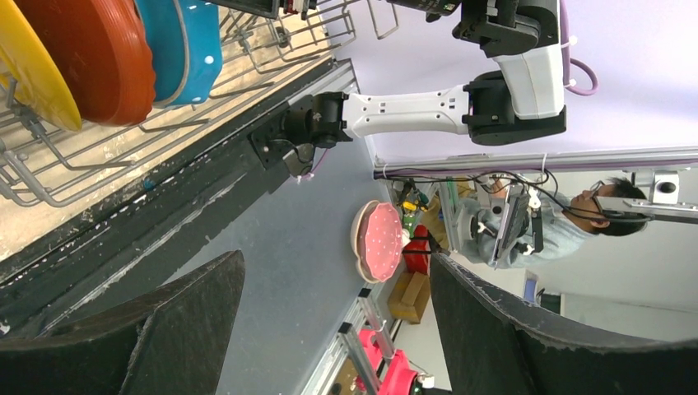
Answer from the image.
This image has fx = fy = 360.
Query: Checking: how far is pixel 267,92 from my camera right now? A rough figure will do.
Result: Pixel 267,92 sits about 65 centimeters away.
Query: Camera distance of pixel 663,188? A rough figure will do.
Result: Pixel 663,188 sits about 66 centimeters away.
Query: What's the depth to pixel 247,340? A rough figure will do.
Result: That's 60 centimeters.
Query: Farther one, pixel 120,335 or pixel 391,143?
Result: That would be pixel 391,143.
